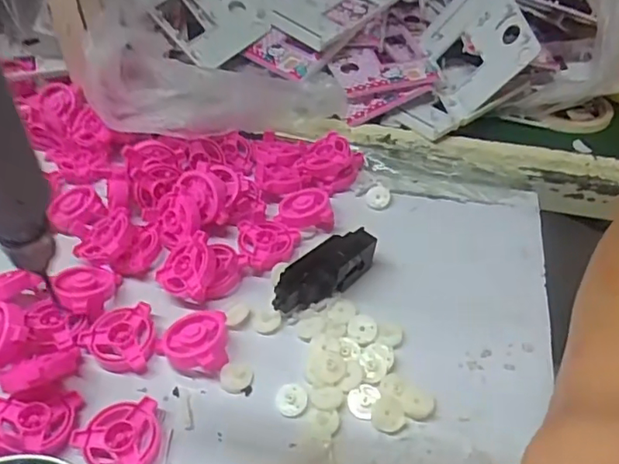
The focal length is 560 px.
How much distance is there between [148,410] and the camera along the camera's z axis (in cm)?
37.6

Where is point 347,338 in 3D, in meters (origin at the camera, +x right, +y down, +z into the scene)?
(0.029, 0.081, 0.424)

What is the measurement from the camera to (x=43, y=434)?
366 millimetres

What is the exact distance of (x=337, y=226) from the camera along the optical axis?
0.519 m

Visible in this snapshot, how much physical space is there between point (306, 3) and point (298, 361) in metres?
0.447

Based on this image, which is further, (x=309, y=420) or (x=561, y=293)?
(x=561, y=293)

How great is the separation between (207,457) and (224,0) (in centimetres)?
51.4

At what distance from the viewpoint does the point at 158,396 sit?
1.314 feet

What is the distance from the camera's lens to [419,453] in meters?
0.373

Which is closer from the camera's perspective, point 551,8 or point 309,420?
point 309,420

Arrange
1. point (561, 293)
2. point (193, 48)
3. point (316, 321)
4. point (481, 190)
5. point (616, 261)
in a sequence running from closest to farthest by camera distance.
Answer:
point (616, 261) < point (316, 321) < point (481, 190) < point (193, 48) < point (561, 293)

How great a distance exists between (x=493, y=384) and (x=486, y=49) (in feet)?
1.231

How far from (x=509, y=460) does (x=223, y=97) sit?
1.289ft

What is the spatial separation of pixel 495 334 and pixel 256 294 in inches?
7.63

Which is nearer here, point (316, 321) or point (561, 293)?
point (316, 321)

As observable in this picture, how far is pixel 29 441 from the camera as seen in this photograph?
35.9 cm

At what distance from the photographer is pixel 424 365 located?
417 millimetres

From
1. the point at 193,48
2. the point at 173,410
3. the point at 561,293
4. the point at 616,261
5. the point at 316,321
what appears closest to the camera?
the point at 616,261

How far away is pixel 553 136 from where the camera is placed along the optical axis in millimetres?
627

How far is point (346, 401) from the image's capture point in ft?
1.286

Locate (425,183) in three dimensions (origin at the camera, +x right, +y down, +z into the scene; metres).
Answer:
(0.115, -0.048, 0.553)

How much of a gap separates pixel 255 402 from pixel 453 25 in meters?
0.488

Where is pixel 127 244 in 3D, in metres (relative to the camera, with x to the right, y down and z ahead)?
(-0.153, 0.010, 0.468)
